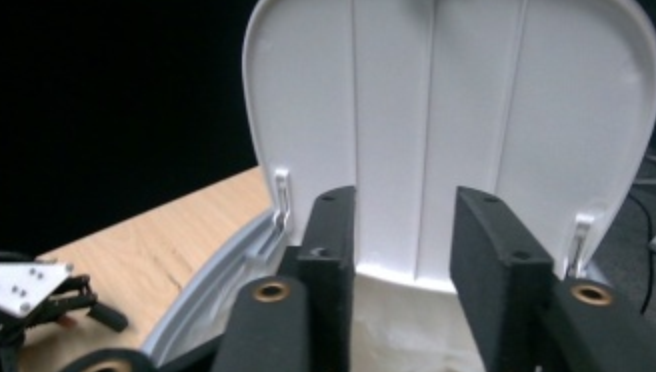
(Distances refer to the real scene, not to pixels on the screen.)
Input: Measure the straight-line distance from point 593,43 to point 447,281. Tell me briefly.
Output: Point 447,281 lies at a distance from point 593,43 of about 0.130m.
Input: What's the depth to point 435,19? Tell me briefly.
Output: The camera sees point 435,19 at a depth of 0.161m.
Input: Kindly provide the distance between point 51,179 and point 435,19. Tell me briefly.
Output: The estimated distance from point 435,19 to point 51,179 is 1.220m.
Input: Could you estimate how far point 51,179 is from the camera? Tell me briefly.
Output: Measured from the camera, point 51,179 is 1.138m away.
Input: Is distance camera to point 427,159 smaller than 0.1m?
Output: No
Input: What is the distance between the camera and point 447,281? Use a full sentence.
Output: Seen from the camera, point 447,281 lies at a depth of 0.222m.
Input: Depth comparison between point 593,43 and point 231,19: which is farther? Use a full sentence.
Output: Comparing how far point 593,43 and point 231,19 are from the camera, the farther is point 231,19.
